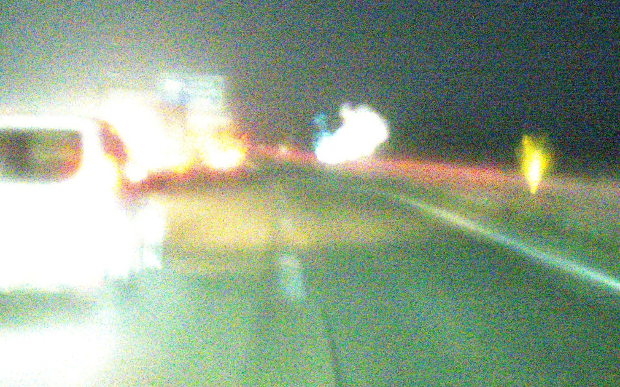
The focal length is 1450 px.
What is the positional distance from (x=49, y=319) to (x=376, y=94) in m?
66.9

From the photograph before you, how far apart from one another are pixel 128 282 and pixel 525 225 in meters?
16.1

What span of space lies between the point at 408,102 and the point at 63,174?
67149 millimetres

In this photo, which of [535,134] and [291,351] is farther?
[535,134]

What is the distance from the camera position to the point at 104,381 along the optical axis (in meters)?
9.32

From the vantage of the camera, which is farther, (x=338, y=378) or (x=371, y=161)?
(x=371, y=161)

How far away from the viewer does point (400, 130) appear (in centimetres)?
7775

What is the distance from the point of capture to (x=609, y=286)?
1706 centimetres

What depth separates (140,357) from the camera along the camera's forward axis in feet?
35.2

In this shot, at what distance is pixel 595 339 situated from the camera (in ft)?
39.1

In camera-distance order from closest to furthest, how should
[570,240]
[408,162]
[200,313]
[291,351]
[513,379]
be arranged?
1. [513,379]
2. [291,351]
3. [200,313]
4. [570,240]
5. [408,162]

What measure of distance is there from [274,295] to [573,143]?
13.7 meters

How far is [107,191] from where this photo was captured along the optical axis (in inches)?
460

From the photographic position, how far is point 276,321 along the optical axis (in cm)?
1269

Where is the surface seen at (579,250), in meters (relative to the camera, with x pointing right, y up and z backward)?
(4.04, -0.85, -21.75)

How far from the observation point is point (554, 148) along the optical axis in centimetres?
2704

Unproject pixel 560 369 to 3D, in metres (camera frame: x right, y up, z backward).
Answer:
(1.78, -1.25, -10.34)

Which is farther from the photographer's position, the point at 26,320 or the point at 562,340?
the point at 562,340

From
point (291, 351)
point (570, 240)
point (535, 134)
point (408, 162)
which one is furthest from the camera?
point (408, 162)

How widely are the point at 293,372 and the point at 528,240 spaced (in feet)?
47.0

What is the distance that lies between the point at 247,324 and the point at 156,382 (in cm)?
337

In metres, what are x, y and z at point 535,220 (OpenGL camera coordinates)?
(4.17, -0.51, -26.83)

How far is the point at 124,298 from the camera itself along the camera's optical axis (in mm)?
11272
